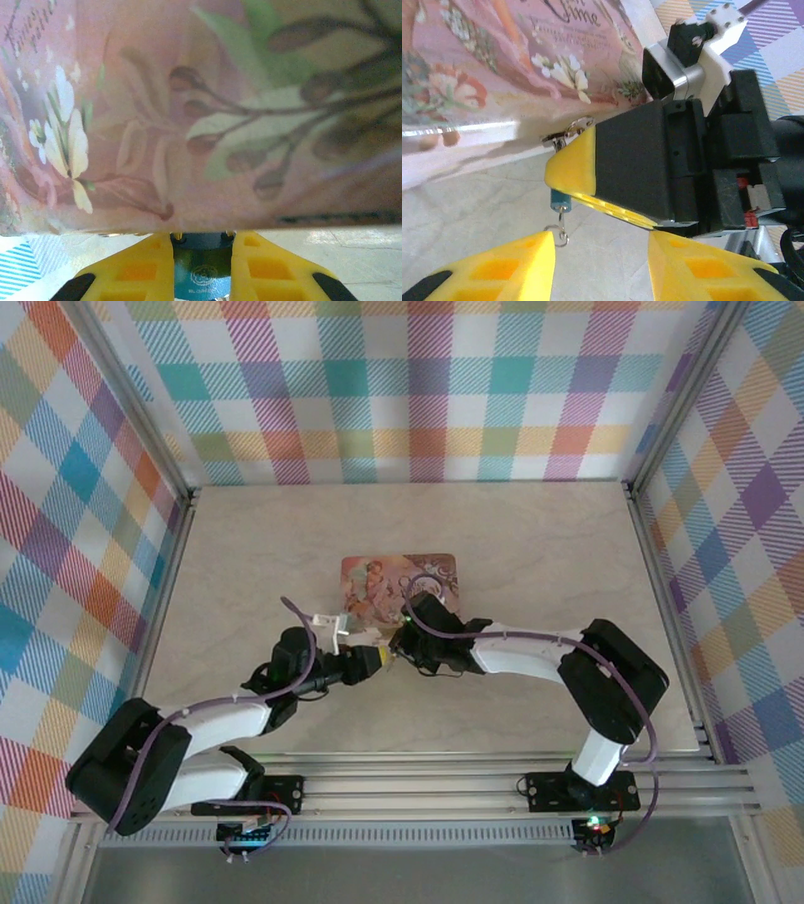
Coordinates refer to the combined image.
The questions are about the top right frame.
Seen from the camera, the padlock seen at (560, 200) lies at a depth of 13.3 centimetres.
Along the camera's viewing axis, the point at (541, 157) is 20.5 centimetres out.
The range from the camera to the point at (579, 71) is 14.0 centimetres.
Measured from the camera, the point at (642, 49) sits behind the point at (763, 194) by 13.0 centimetres.
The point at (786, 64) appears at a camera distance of 58.2 centimetres.
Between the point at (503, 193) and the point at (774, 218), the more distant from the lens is the point at (503, 193).
